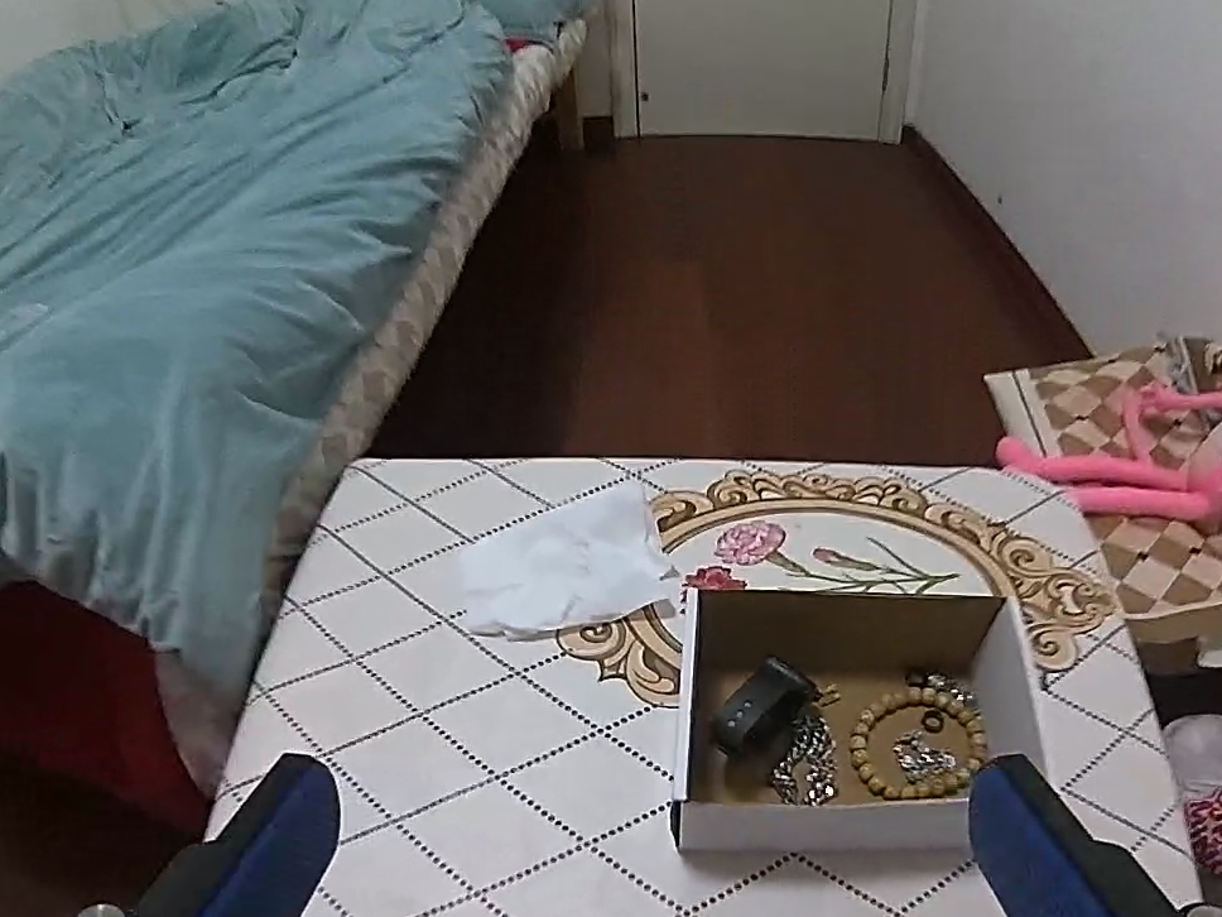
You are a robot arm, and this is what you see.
The white cardboard box at column 843, row 824 won't move. To reach it, does the crumpled white tissue at column 563, row 569 go up or down in the image?
[A] down
[B] up

A

Select right or left: which side of the crumpled white tissue at column 563, row 569 is the white cardboard box at column 843, row 824 on in the image?
[A] right
[B] left

A

What is the depth of the crumpled white tissue at column 563, row 569 relative to the white cardboard box at column 843, row 824, as seen from the camera: farther or closer?
[A] farther
[B] closer

A

